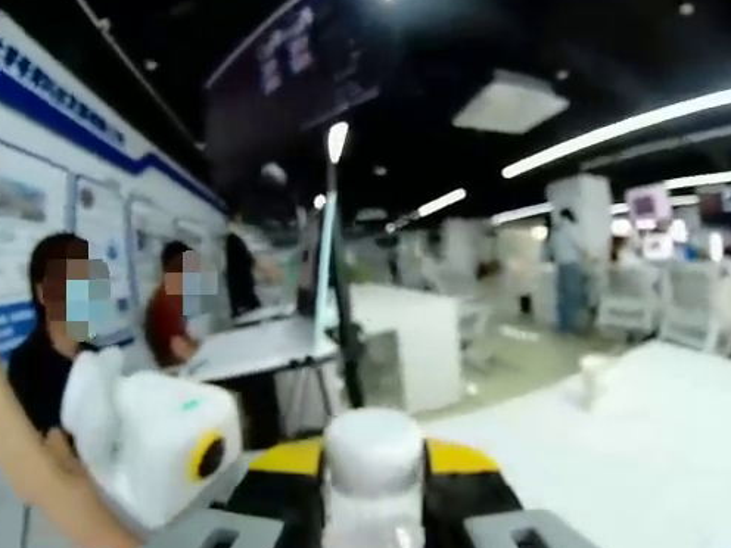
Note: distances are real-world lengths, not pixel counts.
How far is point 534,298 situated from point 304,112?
4.30 meters

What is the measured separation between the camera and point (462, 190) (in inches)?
189.96

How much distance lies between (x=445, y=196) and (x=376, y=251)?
1.44 metres

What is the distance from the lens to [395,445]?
88mm

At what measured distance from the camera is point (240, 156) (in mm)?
634

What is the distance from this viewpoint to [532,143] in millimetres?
3680

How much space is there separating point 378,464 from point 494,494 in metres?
0.04

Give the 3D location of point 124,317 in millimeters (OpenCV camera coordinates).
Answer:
(-1809, 275, 1826)

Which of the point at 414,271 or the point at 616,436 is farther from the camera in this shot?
the point at 414,271

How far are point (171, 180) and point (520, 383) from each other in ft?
13.08

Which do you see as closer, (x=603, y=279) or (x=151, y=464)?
(x=151, y=464)

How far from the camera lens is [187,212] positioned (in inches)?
134.77

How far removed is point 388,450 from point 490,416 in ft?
1.53

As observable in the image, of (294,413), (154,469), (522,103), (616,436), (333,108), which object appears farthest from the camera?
(522,103)

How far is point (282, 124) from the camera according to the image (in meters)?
0.54

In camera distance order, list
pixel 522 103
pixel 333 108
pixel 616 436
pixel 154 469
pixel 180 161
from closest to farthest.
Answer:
1. pixel 154 469
2. pixel 616 436
3. pixel 333 108
4. pixel 522 103
5. pixel 180 161

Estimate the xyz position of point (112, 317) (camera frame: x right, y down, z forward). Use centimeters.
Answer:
(-179.2, 25.5, 167.3)

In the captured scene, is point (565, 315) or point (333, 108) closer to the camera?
point (333, 108)

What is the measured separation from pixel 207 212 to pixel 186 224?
2.824 feet

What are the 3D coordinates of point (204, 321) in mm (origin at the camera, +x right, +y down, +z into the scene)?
(-1940, 538, 3383)

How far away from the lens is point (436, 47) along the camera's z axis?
1993 millimetres

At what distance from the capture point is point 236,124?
63.0 centimetres

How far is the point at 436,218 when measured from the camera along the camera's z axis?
484.0 centimetres
